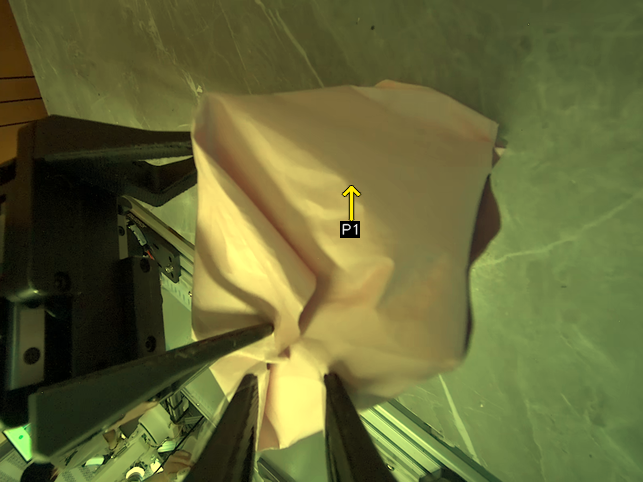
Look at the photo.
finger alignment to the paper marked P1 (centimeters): right: 1.5 and up: 6.8
